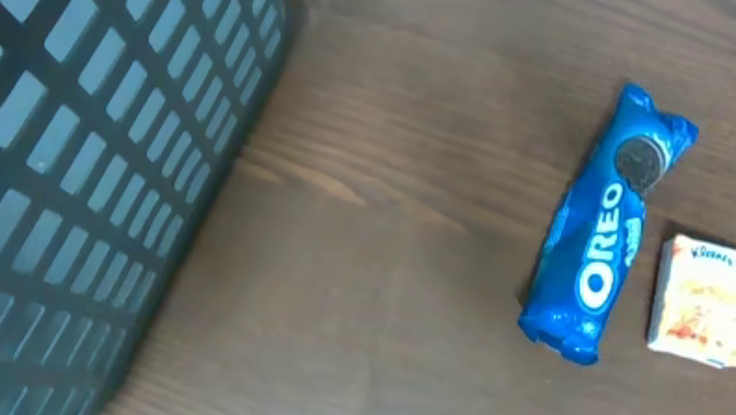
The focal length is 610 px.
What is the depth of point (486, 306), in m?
0.405
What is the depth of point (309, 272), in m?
0.411
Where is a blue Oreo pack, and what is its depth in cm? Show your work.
Position in the image: (593, 239)
Endpoints: (562, 204), (640, 239)
Span in pixels = sqrt((640 - 562)^2 + (239 - 204)^2) = 85 px
Real span ≈ 5.7 cm
Distance from the camera = focal length * real span / span in pixels = 610 * 5.7 / 85 = 40.9 cm
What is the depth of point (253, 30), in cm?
36.2
